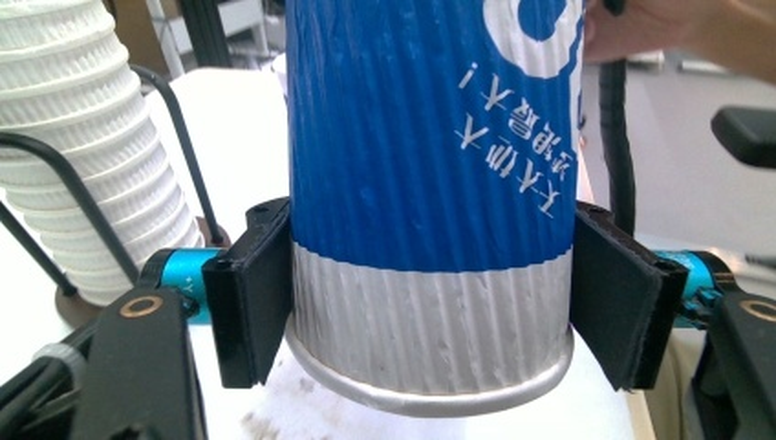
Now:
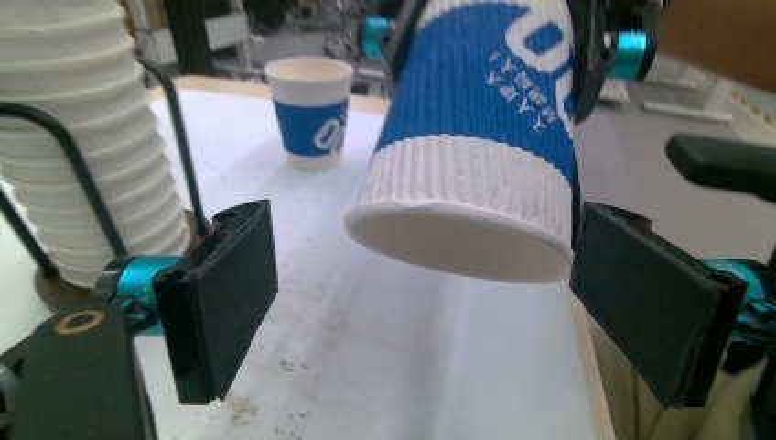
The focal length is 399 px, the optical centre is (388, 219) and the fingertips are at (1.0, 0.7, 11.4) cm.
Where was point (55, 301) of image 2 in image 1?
[75, 320]
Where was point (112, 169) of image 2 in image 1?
[116, 190]
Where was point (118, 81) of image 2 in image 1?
[113, 98]
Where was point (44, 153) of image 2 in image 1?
[44, 179]
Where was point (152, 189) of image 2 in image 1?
[161, 205]
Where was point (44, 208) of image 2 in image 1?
[53, 233]
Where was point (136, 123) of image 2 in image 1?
[137, 138]
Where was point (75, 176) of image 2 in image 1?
[77, 202]
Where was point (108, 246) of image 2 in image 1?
[119, 267]
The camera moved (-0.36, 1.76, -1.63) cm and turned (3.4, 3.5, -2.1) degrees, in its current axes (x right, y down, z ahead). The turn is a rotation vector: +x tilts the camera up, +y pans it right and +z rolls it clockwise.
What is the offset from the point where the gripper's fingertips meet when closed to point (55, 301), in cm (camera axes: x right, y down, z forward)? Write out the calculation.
Same point in image 1: (75, 320)
Lens distortion: small
Without the rotation = (75, 320) rotated by (-3.4, -3.5, 2.1) degrees = (23, 339)
Parallax in y = 339 - 301 = 38 px
Pixels from centre = 339 - 219 = 120 px
Depth = (focal length * move down - pixels from centre * move ahead) / parallax = (399 * 1.76 - 120 * (-1.63)) / 38 = (702.24 - (-195.6)) / 38 = 897.84 / 38 = 23.6 cm
Right of the camera ≈ -19.9 cm
Down from the camera ≈ 4.9 cm
From the fingertips = (right, down, depth) - fingertips = (-19.9, 4.9, 23.6) - (1.0, 0.7, 11.4) = (-20.9, 4.2, 12.2) cm
Between the fingers? no
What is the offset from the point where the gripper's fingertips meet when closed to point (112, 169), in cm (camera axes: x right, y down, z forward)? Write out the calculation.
Same point in image 1: (116, 190)
Lens distortion: small
Without the rotation = (116, 190) rotated by (-3.4, -3.5, 2.1) degrees = (81, 202)
Parallax in y = 202 - 169 = 33 px
Pixels from centre = 202 - 219 = -17 px
Depth = (focal length * move down - pixels from centre * move ahead) / parallax = (399 * 1.76 - (-17) * (-1.63)) / 33 = (702.24 - 27.71) / 33 = 674.53 / 33 = 20.4 cm
Right of the camera ≈ -14.3 cm
Down from the camera ≈ -2.6 cm
From the fingertips = (right, down, depth) - fingertips = (-14.3, -2.6, 20.4) - (1.0, 0.7, 11.4) = (-15.3, -3.3, 9.0) cm
Between the fingers? no
